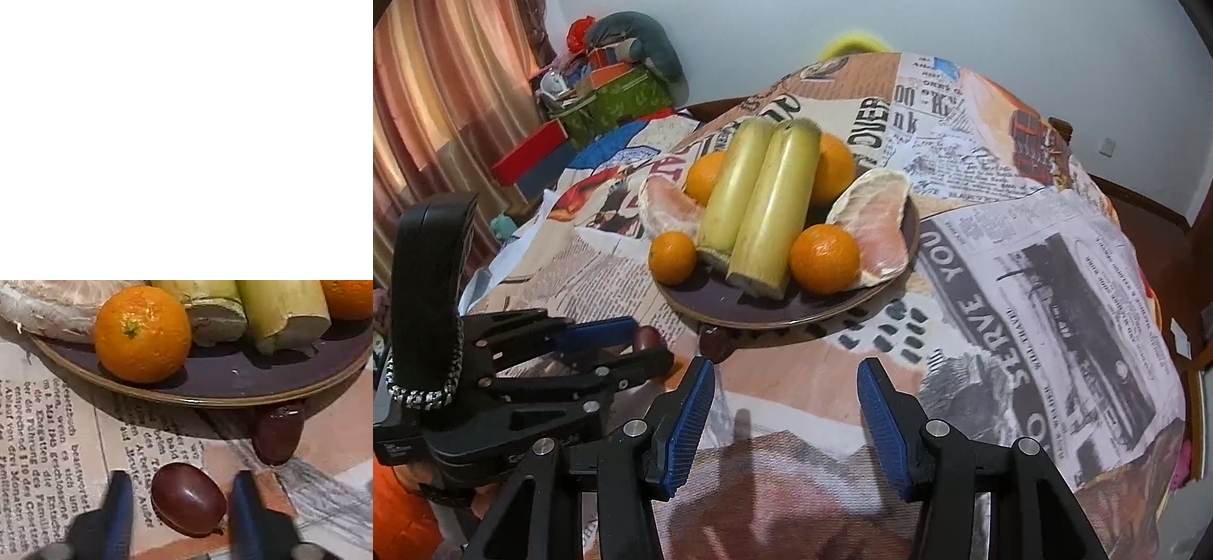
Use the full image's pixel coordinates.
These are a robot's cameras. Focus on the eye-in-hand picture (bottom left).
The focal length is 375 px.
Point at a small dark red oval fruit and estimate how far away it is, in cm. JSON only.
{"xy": [188, 498], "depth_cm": 11.4}
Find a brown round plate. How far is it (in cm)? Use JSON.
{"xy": [245, 379], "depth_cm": 14.5}
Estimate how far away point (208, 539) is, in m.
0.12
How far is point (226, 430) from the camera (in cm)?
14.6
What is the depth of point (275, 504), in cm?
12.8
